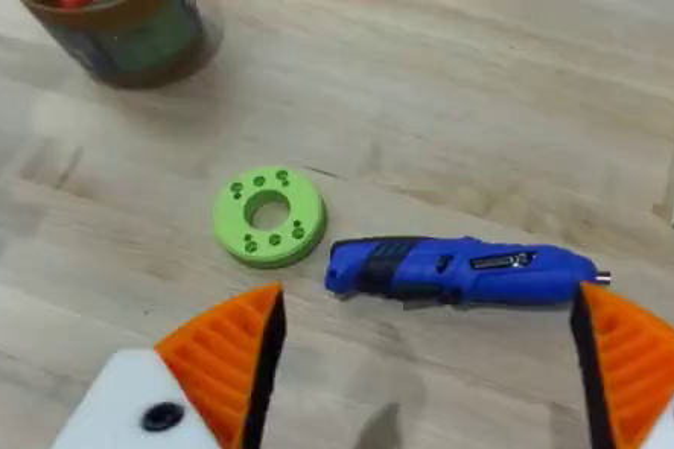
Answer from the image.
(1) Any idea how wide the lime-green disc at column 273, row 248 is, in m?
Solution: About 0.086 m
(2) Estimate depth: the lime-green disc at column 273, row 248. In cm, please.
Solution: About 44.0 cm
